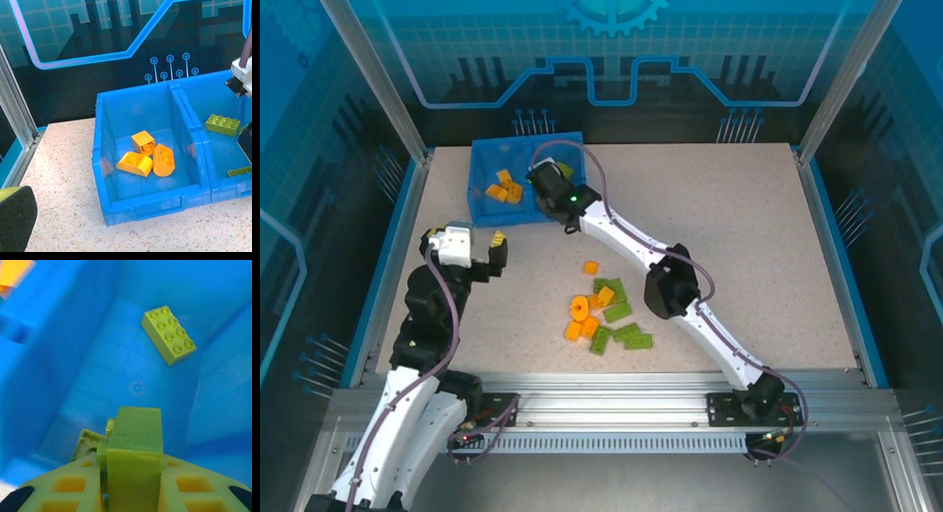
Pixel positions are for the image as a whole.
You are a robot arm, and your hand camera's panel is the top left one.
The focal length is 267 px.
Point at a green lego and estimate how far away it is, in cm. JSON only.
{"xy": [223, 124], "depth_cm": 54.1}
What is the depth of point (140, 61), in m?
0.610
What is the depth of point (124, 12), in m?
0.553
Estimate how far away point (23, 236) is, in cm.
8.7
